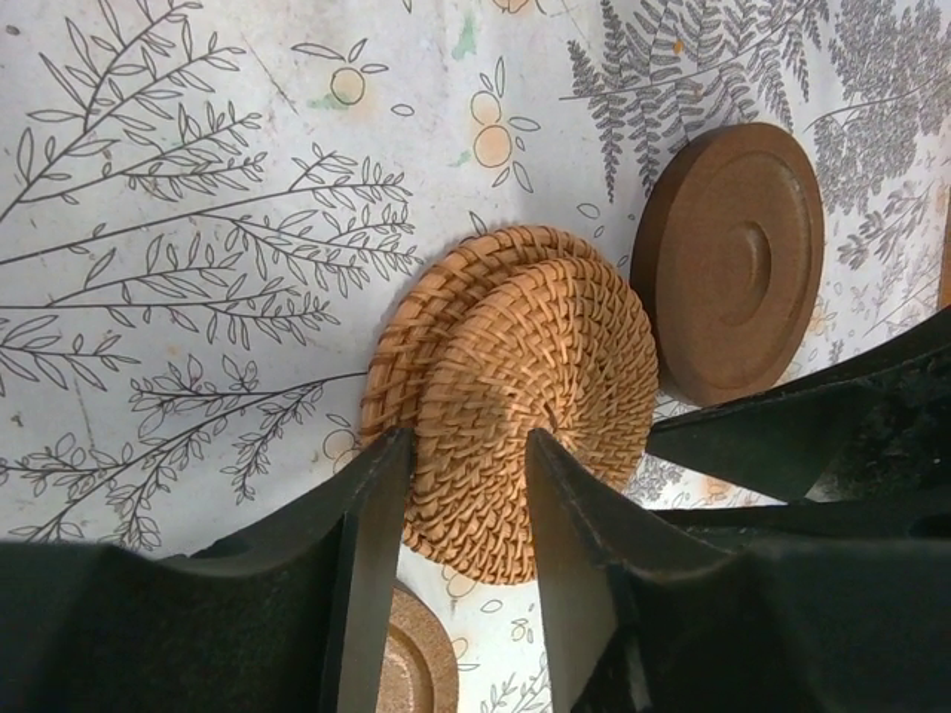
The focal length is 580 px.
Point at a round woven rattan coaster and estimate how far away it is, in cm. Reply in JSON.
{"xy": [483, 260], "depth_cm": 15.6}
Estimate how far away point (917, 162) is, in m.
0.31
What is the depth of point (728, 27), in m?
0.20
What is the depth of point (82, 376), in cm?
11.5
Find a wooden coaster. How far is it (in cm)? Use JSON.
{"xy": [728, 245], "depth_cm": 21.8}
